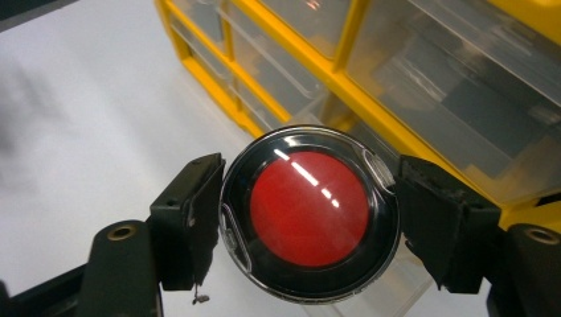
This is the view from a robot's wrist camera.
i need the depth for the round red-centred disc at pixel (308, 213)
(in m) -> 0.080
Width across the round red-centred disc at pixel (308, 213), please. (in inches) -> 1.3
